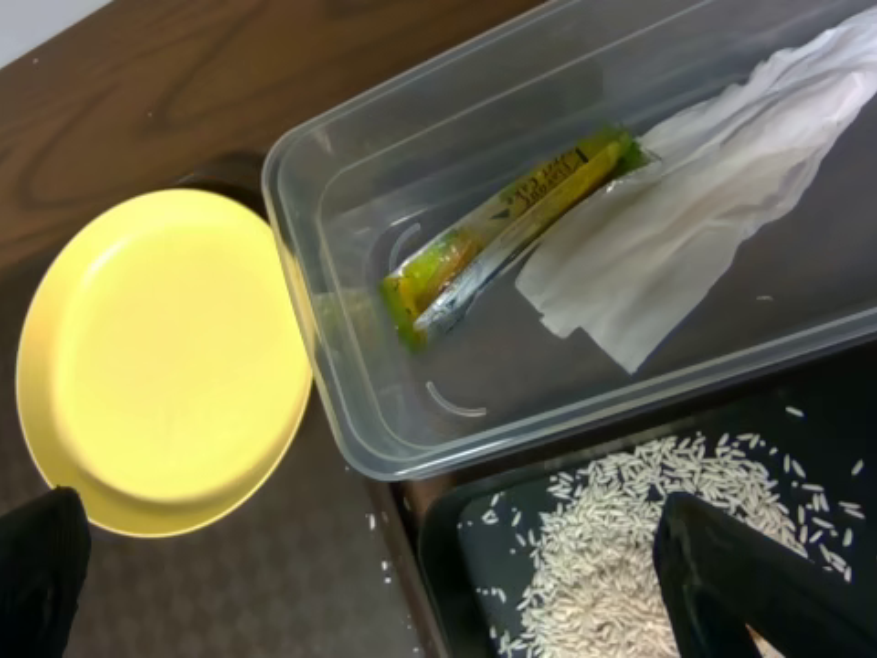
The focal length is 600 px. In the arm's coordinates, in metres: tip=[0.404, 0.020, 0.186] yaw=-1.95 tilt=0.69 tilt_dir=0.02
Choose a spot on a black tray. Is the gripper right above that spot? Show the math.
Black tray: pixel (866, 421)
Where the gripper would land: (491, 482)
Offset right in the image ≈ 0.149 m
Offset up in the image ≈ 0.027 m
Image right, in the arm's axes = (cos(yaw), sin(yaw)) = (cos(-1.95), sin(-1.95)) = (-0.370, -0.929)
Image up, in the arm's axes = (-sin(yaw), cos(yaw)) = (0.929, -0.370)
Move = offset right * image right + offset up * image up = 0.149 * (-0.370, -0.929) + 0.027 * (0.929, -0.370) = (-0.030, -0.148) m
New position = tip + move = (0.404, 0.020) + (-0.030, -0.148) = (0.374, -0.128) m
Distance to move = sqrt((-0.030)^2 + (-0.148)^2) = 0.151 m
Lined up (within 0.02 m)? 0.151 >= 0.02, so no
